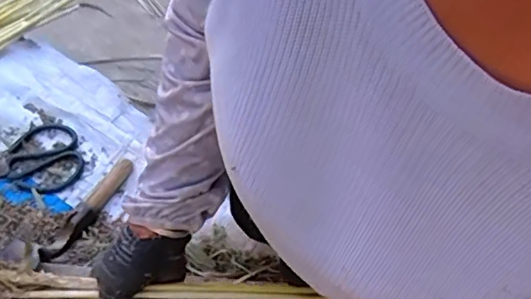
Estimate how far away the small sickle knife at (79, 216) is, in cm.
73.6
